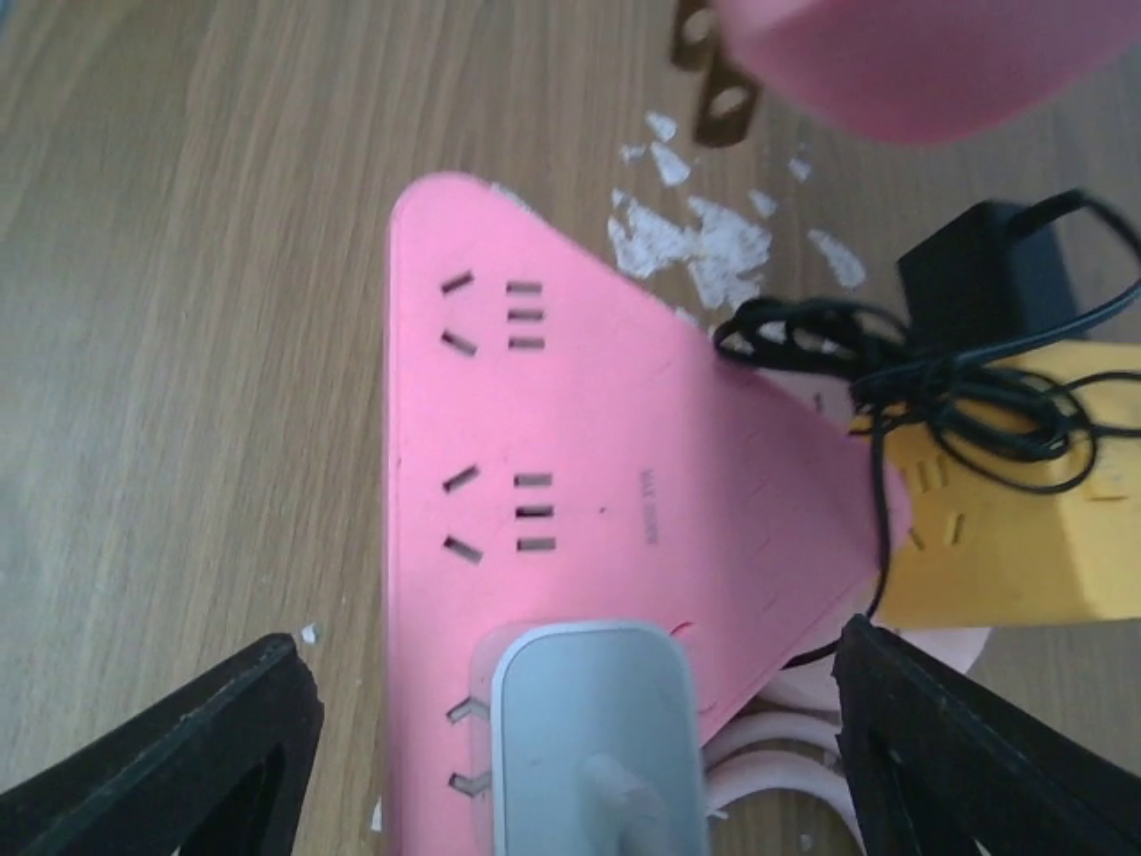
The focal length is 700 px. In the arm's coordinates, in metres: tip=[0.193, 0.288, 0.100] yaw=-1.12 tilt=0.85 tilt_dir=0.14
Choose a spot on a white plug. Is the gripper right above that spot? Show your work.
White plug: pixel (783, 771)
Spot straight below the gripper: (576, 670)
Gap right in the picture ≈ 0.083 m
Gap up in the picture ≈ -0.024 m
Picture right, in the arm's axes = (cos(yaw), sin(yaw)) = (cos(-1.12), sin(-1.12)) = (0.436, -0.900)
Picture up, in the arm's axes = (-sin(yaw), cos(yaw)) = (0.900, 0.436)
Move = gap right × picture right + gap up × picture up = 0.083 × (0.436, -0.900) + (-0.024) × (0.900, 0.436) = (0.015, -0.085) m
Goal = tip + move = (0.193, 0.288) + (0.015, -0.085) = (0.208, 0.203) m
Length of the move = √(0.015² + (-0.085)²) = 0.086 m
Lined up (within 0.02 m)? 0.086 ≥ 0.02, so no
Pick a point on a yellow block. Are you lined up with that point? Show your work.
Yellow block: pixel (1017, 537)
Spot straight below the gripper: (576, 670)
Gap right in the picture ≈ 0.103 m
Gap up in the picture ≈ 0.026 m
Picture right, in the arm's axes = (cos(yaw), sin(yaw)) = (cos(-1.12), sin(-1.12)) = (0.436, -0.900)
Picture up, in the arm's axes = (-sin(yaw), cos(yaw)) = (0.900, 0.436)
Move = gap right × picture right + gap up × picture up = 0.103 × (0.436, -0.900) + 0.026 × (0.900, 0.436) = (0.068, -0.081) m
Goal = tip + move = (0.193, 0.288) + (0.068, -0.081) = (0.261, 0.207) m
Length of the move = √(0.068² + (-0.081)²) = 0.106 m
Lined up (within 0.02 m)? 0.106 ≥ 0.02, so no
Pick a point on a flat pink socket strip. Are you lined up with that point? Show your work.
Flat pink socket strip: pixel (589, 464)
Spot straight below the gripper: (576, 670)
Gap right in the picture ≈ 0.014 m
Gap up in the picture ≈ 0.040 m
Picture right, in the arm's axes = (cos(yaw), sin(yaw)) = (cos(-1.12), sin(-1.12)) = (0.436, -0.900)
Picture up, in the arm's axes = (-sin(yaw), cos(yaw)) = (0.900, 0.436)
Move = gap right × picture right + gap up × picture up = 0.014 × (0.436, -0.900) + 0.040 × (0.900, 0.436) = (0.042, 0.005) m
Goal = tip + move = (0.193, 0.288) + (0.042, 0.005) = (0.235, 0.293) m
Length of the move = √(0.042² + 0.005²) = 0.042 m
Lined up (within 0.02 m)? 0.042 ≥ 0.02, so no
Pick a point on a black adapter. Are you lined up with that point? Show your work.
Black adapter: pixel (981, 275)
Spot straight below the gripper: (576, 670)
Gap right in the picture ≈ 0.120 m
Gap up in the picture ≈ 0.097 m
Picture right, in the arm's axes = (cos(yaw), sin(yaw)) = (cos(-1.12), sin(-1.12)) = (0.436, -0.900)
Picture up, in the arm's axes = (-sin(yaw), cos(yaw)) = (0.900, 0.436)
Move = gap right × picture right + gap up × picture up = 0.120 × (0.436, -0.900) + 0.097 × (0.900, 0.436) = (0.140, -0.066) m
Goal = tip + move = (0.193, 0.288) + (0.140, -0.066) = (0.333, 0.222) m
Length of the move = √(0.140² + (-0.066)²) = 0.155 m
Lined up (within 0.02 m)? 0.155 ≥ 0.02, so no
